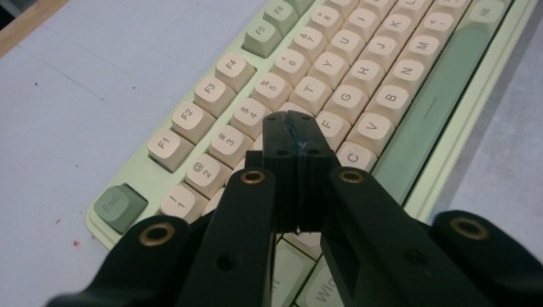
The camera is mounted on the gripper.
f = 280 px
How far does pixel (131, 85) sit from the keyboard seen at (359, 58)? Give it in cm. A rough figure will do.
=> Close to 18 cm.
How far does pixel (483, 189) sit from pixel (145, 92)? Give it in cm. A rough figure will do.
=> Close to 23 cm.
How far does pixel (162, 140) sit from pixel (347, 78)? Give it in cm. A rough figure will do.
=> Close to 10 cm.
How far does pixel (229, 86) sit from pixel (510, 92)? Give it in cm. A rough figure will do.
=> Close to 16 cm.
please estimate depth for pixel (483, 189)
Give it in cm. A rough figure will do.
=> Roughly 14 cm.
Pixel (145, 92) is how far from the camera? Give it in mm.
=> Around 215 mm.
